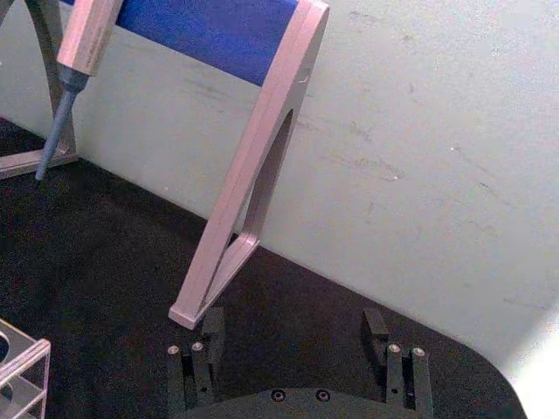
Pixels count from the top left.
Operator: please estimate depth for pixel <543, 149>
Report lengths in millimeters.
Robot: 336 millimeters.
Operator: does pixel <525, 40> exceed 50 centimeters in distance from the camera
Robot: No.
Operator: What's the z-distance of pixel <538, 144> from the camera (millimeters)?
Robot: 335 millimeters.
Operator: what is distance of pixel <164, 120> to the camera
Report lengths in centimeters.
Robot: 43.8 centimeters.
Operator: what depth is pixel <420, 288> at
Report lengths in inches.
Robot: 16.3 inches.
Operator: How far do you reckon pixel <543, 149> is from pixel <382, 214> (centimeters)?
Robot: 16.8 centimeters.
